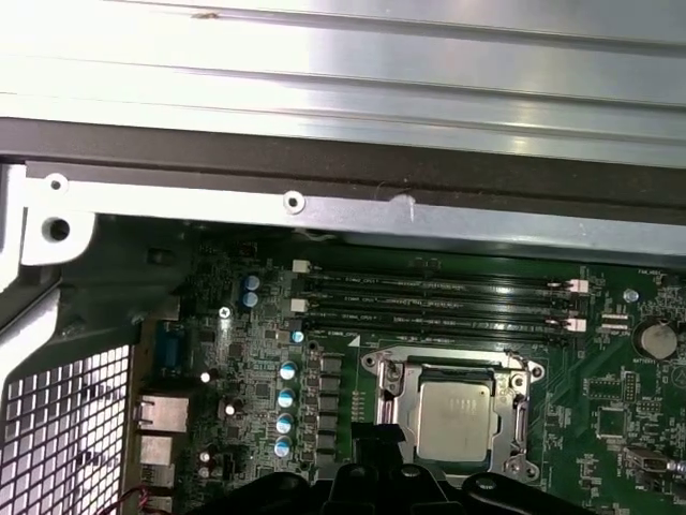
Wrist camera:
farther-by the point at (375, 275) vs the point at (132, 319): 2.8 inches
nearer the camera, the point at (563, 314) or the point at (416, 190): the point at (416, 190)
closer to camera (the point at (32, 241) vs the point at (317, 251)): the point at (32, 241)
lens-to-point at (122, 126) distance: 3.5 inches
